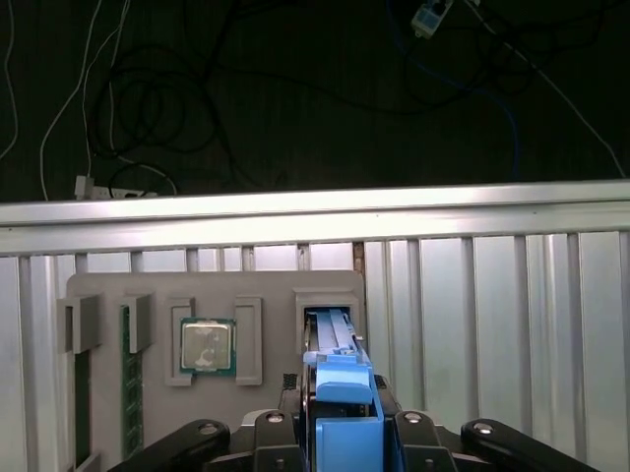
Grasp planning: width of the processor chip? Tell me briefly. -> The true width of the processor chip is 3.5cm.
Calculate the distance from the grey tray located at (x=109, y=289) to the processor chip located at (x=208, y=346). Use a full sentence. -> Going straight from the grey tray to the processor chip covers 8.1cm.
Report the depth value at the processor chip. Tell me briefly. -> Measured from the camera, the processor chip is 25.9cm away.
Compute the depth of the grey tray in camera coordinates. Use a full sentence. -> The z-distance from the camera to the grey tray is 26.9cm.
